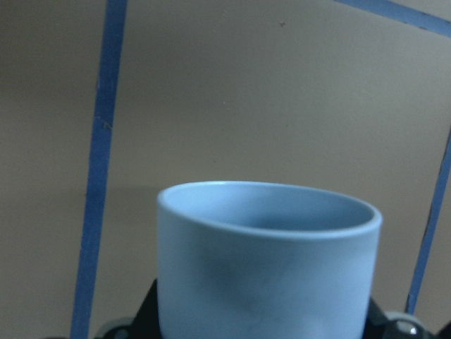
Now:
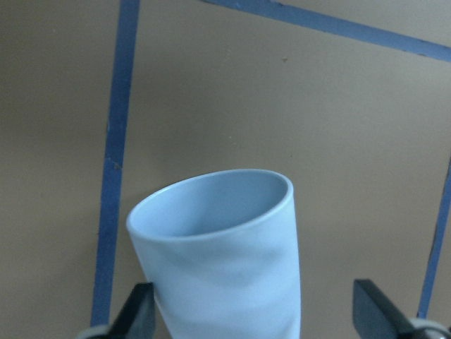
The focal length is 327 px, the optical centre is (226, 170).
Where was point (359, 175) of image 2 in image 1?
[355, 149]
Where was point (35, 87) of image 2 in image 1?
[23, 38]
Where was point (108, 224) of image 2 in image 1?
[96, 185]
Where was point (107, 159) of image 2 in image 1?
[96, 117]
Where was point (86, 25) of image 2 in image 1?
out of view
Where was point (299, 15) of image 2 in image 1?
out of view
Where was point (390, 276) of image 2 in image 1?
[382, 254]
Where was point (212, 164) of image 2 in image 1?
[205, 129]
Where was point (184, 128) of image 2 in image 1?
[177, 90]
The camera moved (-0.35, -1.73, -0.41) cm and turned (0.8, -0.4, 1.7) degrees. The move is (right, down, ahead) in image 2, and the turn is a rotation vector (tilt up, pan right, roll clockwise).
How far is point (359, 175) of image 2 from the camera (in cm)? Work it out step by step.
In image 1: (355, 149)
Lens distortion: small
With the camera's turn undone = (355, 149) rotated by (-0.8, 0.4, -1.7) degrees = (357, 150)
Shift in y = 150 - 175 = -25 px
Pixels from centre = 150 - 170 = -20 px
Depth = (focal length · move down - pixels from centre · move ahead) / shift = (327 · (-1.73) - (-20) · (-0.41)) / (-25) = (-565.71 - 8.2) / (-25) = -573.91 / (-25) = 23.0 cm
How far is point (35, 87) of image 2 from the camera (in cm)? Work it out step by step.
In image 1: (23, 38)
Lens distortion: small
With the camera's turn undone = (23, 38) rotated by (-0.8, 0.4, -1.7) degrees = (24, 50)
Shift in y = 50 - 87 = -37 px
Pixels from centre = 50 - 170 = -120 px
Depth = (focal length · move down - pixels from centre · move ahead) / shift = (327 · (-1.73) - (-120) · (-0.41)) / (-37) = (-565.71 - 49.2) / (-37) = -614.91 / (-37) = 16.6 cm
